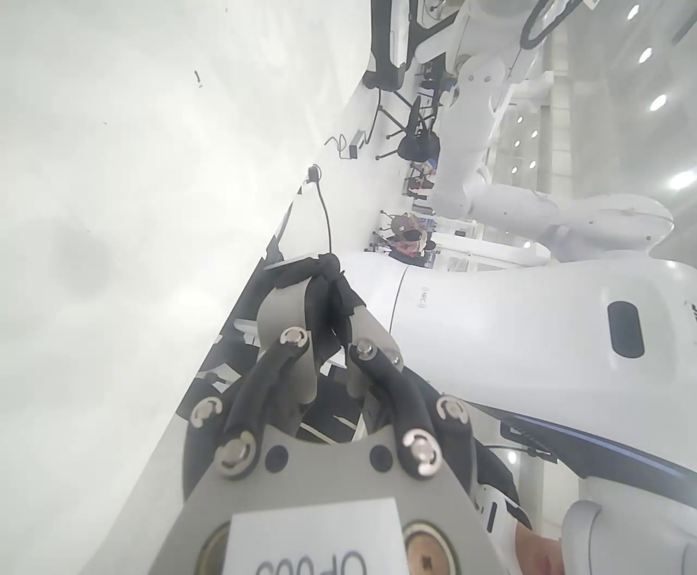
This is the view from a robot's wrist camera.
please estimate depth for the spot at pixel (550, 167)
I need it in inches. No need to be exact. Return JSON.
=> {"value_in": 166}
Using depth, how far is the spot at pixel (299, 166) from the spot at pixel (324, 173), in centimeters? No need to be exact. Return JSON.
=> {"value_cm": 178}
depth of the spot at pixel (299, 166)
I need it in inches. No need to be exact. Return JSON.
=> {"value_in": 17}
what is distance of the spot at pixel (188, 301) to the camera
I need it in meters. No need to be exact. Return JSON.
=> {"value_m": 0.28}
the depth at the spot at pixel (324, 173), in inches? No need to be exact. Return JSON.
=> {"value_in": 80}
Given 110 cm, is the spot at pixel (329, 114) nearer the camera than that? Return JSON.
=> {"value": true}
